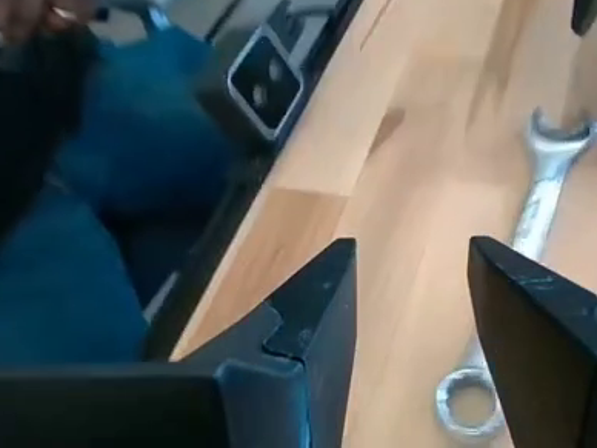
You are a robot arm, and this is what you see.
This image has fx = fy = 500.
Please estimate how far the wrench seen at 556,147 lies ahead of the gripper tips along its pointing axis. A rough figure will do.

around 104 millimetres

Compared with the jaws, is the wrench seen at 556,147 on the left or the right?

right

